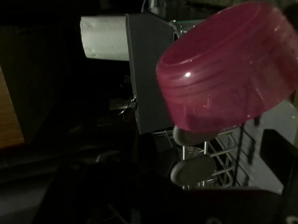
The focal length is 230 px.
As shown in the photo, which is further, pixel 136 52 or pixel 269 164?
pixel 136 52

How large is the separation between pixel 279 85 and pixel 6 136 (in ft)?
2.543

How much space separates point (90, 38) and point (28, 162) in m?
0.391

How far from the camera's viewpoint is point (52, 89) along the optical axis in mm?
1091

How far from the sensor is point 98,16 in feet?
2.353

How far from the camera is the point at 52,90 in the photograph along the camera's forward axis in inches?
42.39

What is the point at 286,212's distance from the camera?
2.81 inches

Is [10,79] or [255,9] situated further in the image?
[10,79]

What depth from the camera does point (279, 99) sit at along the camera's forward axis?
14.2cm

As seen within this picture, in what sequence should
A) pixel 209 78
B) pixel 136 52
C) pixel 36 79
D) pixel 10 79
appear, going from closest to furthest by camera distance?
1. pixel 209 78
2. pixel 136 52
3. pixel 10 79
4. pixel 36 79

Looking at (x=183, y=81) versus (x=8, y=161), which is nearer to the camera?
(x=183, y=81)

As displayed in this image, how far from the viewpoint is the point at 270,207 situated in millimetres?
84

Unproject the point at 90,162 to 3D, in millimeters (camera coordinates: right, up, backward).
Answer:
(-133, -116, -528)

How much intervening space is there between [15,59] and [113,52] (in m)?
0.312

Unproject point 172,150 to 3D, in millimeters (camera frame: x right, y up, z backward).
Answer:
(57, -94, -544)

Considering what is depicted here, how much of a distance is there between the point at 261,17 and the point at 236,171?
26.3cm

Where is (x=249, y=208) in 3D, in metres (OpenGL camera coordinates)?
(0.038, -0.036, -0.084)

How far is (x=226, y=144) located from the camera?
36.2cm

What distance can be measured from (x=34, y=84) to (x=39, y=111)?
103 millimetres

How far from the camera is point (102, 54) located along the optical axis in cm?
73.4

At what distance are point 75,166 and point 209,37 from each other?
12.3cm

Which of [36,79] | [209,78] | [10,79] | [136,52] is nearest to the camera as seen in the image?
[209,78]

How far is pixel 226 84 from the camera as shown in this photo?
14.1 cm
